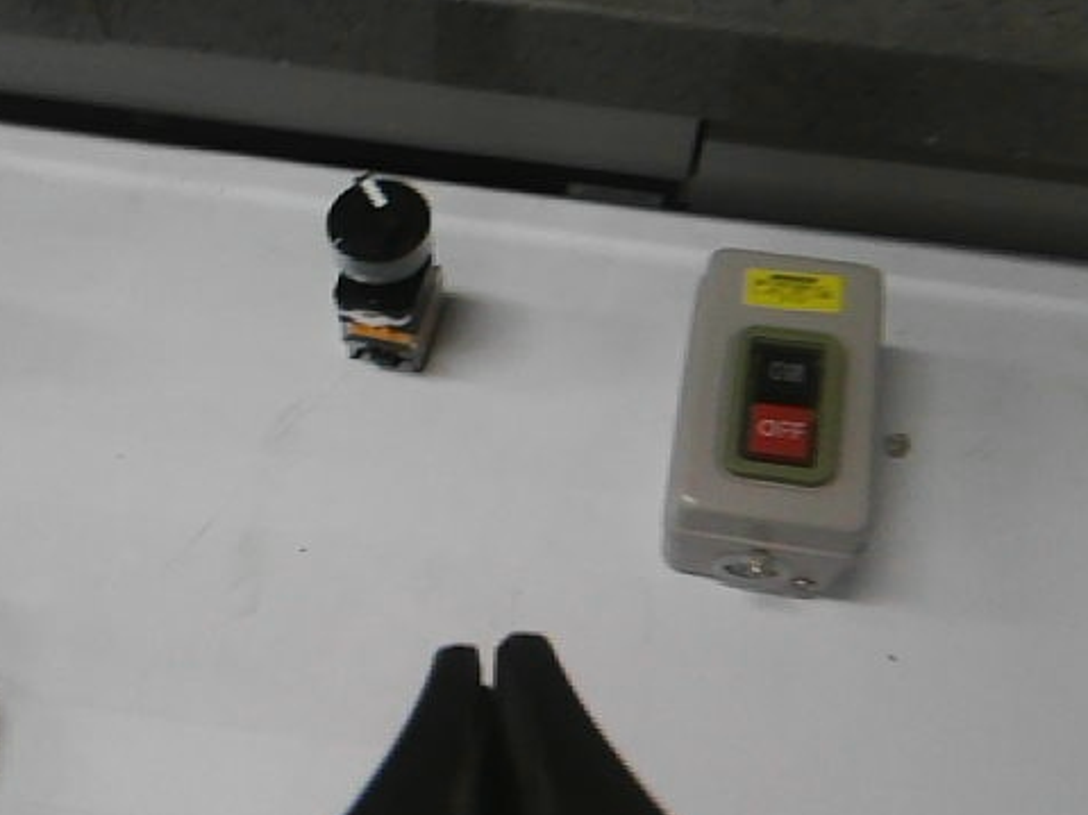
> Does a 10cm opening suffice to grasp the grey switch box at 768,500 across its width? (yes/no)
yes
> How long is the grey switch box at 768,500, measured along its longest visible side? (in centimeters) Just the number.
10.9
> What's the distance to the grey switch box at 768,500 from the camera position? (in centimeters) Just the number.
32.6
